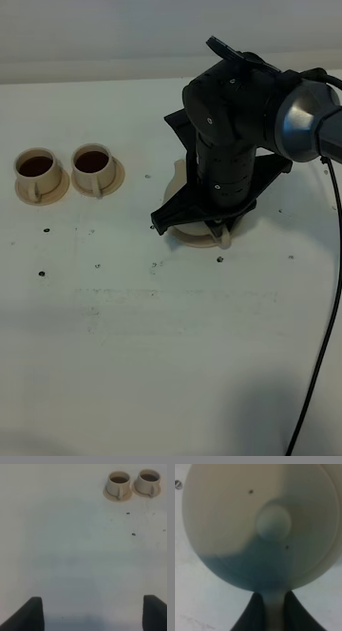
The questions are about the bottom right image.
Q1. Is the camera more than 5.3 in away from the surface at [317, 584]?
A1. Yep.

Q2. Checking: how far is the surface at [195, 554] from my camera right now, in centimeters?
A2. 15.7

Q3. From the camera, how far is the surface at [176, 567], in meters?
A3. 0.159

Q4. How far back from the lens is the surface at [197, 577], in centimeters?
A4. 16.2

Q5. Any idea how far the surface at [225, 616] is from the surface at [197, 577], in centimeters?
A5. 4.0

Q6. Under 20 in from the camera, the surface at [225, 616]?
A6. Yep.

